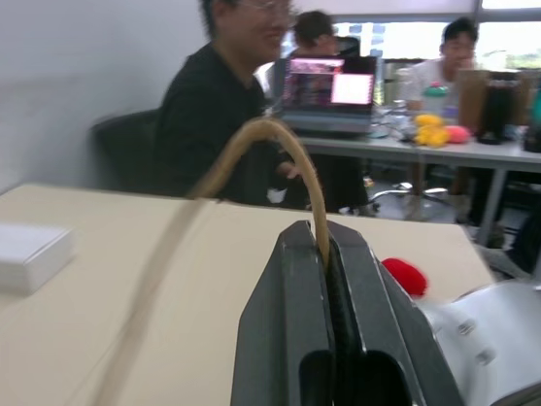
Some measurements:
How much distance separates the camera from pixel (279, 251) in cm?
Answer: 7.8 centimeters
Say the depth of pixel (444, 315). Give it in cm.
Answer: 18.6 centimeters
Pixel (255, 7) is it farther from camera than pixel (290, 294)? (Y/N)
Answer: Y
